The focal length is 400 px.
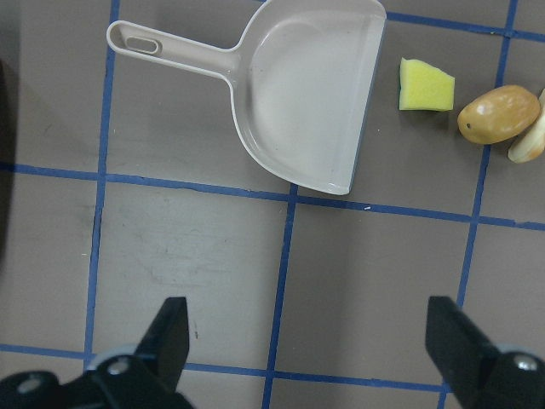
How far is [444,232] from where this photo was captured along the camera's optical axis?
516mm

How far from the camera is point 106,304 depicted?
1.667ft

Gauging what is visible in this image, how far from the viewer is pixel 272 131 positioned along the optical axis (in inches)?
19.26

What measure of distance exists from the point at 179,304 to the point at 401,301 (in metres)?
0.447

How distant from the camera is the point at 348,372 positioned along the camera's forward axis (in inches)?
20.96

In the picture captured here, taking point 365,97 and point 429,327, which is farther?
point 365,97

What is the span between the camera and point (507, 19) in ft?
1.605

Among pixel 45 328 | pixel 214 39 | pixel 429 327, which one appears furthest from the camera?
pixel 45 328

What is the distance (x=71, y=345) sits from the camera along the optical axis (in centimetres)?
51.2

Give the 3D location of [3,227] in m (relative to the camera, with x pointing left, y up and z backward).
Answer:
(0.341, -0.030, -0.491)

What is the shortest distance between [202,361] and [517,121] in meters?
0.479

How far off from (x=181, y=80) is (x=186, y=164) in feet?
0.329

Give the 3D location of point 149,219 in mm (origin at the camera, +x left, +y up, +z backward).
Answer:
(162, -20, -498)

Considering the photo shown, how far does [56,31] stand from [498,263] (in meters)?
0.622

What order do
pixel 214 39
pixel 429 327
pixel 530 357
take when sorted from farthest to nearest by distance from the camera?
pixel 214 39, pixel 429 327, pixel 530 357

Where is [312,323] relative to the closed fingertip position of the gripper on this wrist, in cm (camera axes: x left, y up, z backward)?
(-3.1, -11.9, -36.3)

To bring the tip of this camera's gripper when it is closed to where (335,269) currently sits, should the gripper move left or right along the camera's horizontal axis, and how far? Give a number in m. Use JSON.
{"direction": "right", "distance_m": 0.062}

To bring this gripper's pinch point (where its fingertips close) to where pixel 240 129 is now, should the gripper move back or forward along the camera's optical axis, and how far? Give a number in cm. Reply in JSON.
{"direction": "forward", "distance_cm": 30.6}

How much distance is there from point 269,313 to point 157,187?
215 millimetres

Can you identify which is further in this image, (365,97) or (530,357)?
(365,97)

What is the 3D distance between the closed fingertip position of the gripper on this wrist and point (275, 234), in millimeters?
348

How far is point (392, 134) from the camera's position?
499 millimetres

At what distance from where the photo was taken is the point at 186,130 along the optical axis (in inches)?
19.20

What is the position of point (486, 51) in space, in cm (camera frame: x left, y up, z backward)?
(-25.7, 18.8, -49.3)

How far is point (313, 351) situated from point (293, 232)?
0.163 meters

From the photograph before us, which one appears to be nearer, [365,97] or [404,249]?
[365,97]

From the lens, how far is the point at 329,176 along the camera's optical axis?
19.58 inches
